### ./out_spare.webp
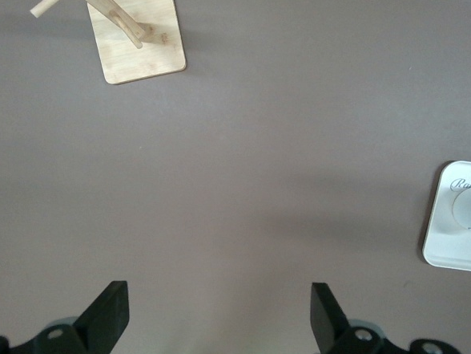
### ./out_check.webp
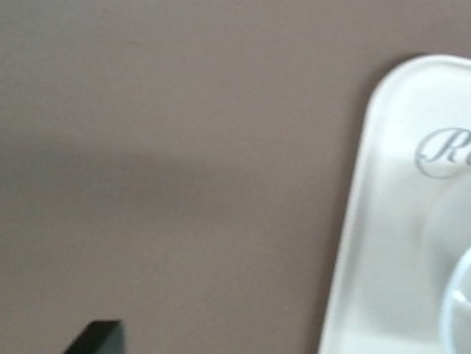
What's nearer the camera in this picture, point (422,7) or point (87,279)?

point (422,7)

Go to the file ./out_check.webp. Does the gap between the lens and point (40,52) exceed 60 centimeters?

no

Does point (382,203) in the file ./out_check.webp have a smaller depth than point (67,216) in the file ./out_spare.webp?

yes

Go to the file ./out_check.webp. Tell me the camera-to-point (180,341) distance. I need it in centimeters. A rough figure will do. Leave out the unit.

37

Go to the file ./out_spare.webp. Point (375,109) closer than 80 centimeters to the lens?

yes

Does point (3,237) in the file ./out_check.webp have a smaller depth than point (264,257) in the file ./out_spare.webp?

yes

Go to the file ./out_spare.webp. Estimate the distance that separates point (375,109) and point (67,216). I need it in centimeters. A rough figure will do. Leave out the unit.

67

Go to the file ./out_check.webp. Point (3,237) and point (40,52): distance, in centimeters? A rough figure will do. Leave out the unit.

10

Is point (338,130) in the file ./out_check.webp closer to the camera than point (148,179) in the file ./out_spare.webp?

yes

